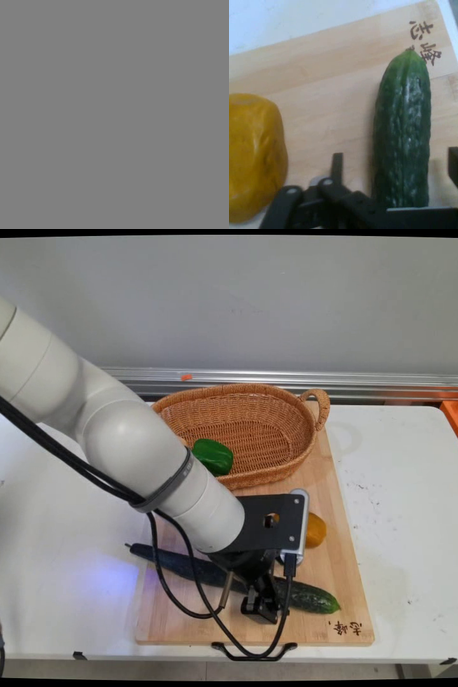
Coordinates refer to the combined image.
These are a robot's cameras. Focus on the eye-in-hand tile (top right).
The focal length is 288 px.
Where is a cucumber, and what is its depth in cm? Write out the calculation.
Pixel: (402, 138)
Opposite edges: (373, 127), (430, 128)
Apparent size = √((430 − 373)² + (128 − 127)²) = 57 px
Real size ≈ 3.9 cm
Depth = focal length × real size ÷ apparent size = 288 × 3.9 ÷ 57 = 19.7 cm
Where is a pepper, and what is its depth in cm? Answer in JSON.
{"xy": [237, 155], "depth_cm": 19.2}
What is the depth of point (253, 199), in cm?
19.3
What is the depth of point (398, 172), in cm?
18.4
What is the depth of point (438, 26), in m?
0.252
